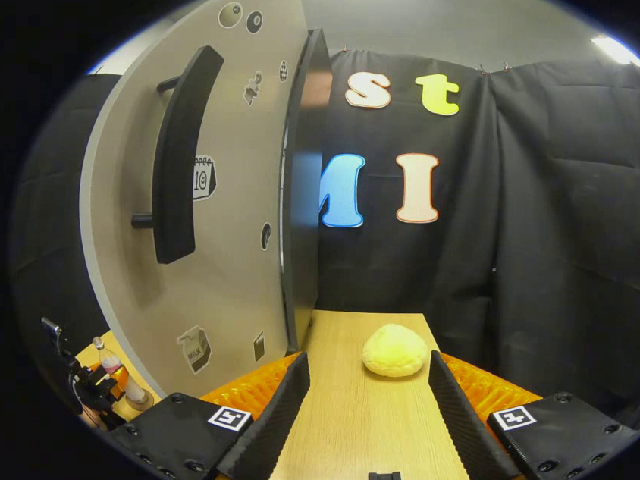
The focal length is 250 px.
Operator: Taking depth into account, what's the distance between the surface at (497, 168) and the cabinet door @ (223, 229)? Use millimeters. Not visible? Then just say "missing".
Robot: ~900 mm.
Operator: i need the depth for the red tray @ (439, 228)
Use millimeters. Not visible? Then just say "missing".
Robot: missing
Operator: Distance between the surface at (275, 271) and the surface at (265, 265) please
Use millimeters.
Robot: ~50 mm.
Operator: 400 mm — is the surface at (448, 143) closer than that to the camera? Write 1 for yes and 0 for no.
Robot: 0
